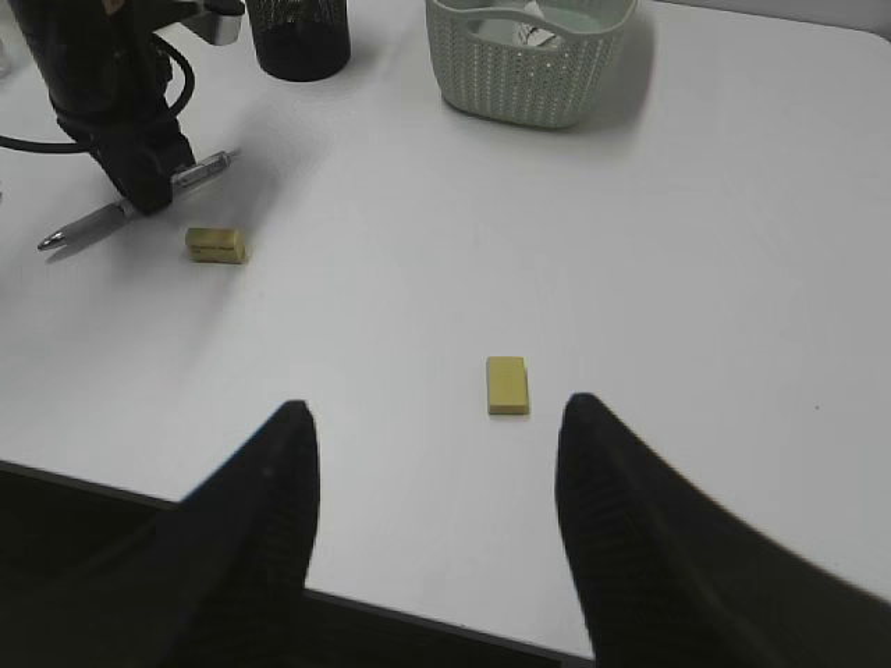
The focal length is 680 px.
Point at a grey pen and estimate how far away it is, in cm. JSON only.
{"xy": [116, 215], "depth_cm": 45.2}
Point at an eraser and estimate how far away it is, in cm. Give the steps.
Position in the image: (508, 390)
Opposite edges: (508, 356), (508, 414)
Apparent size = 414 − 356 = 58 px
True size ≈ 3.3 cm
Distance from the camera = focal length × true size / apparent size = 680 × 3.3 / 58 = 38.7 cm
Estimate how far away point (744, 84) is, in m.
0.569
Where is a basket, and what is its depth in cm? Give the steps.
Position in the image: (543, 86)
Opposite edges: (433, 64), (609, 64)
Apparent size = 609 − 433 = 176 px
True size ≈ 12.8 cm
Distance from the camera = focal length × true size / apparent size = 680 × 12.8 / 176 = 49.5 cm
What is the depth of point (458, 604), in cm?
31.7
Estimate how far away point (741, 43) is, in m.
0.606
